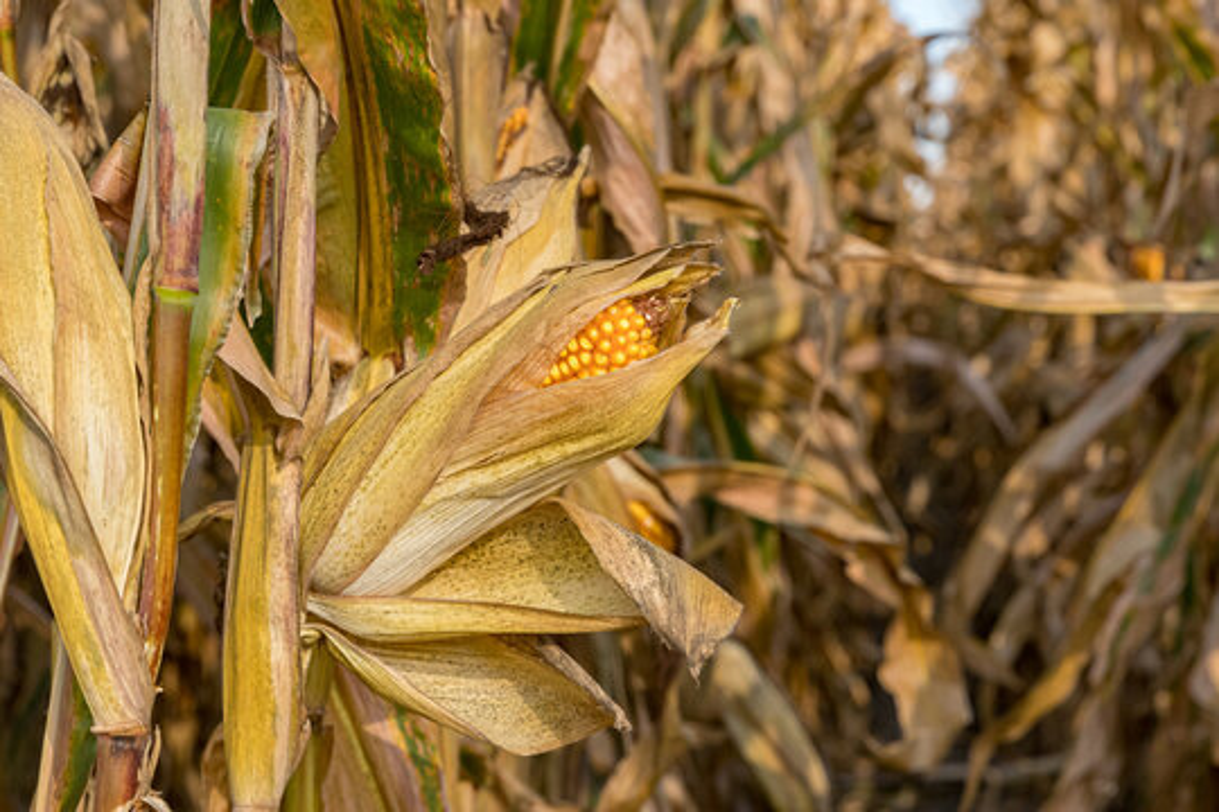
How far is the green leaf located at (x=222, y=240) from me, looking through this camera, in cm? Approx. 85.8 cm
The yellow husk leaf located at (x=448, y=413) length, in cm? Approx. 21.5 cm
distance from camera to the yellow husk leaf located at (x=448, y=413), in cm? Approx. 86.0 cm
